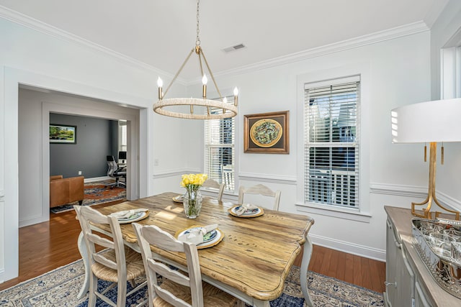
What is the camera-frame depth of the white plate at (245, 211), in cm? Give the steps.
Edges: (228, 210), (263, 212)
True span across the line of sight ≈ 33.1 cm
Span in pixels = sqrt((263 - 228)^2 + (212 - 210)^2) = 35 px
Focal length ≈ 200 px
Distance from the camera = focal length * true span / span in pixels = 200 * 33.1 / 35 = 189.1 cm
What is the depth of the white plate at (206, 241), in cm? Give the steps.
Edges: (175, 236), (223, 238)
True span across the line of sight ≈ 31.4 cm
Span in pixels = sqrt((223 - 175)^2 + (238 - 236)^2) = 48 px
Distance from the camera = focal length * true span / span in pixels = 200 * 31.4 / 48 = 130.8 cm
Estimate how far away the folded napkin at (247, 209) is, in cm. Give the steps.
Edges: (234, 211), (257, 207)
True span across the line of sight ≈ 22.2 cm
Span in pixels = sqrt((257 - 234)^2 + (211 - 207)^2) = 23 px
Distance from the camera = focal length * true span / span in pixels = 200 * 22.2 / 23 = 193.0 cm
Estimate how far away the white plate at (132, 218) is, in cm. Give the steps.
Edges: (119, 223), (149, 213)
True span across the line of sight ≈ 27.4 cm
Span in pixels = sqrt((149 - 119)^2 + (223 - 213)^2) = 32 px
Distance from the camera = focal length * true span / span in pixels = 200 * 27.4 / 32 = 171.2 cm
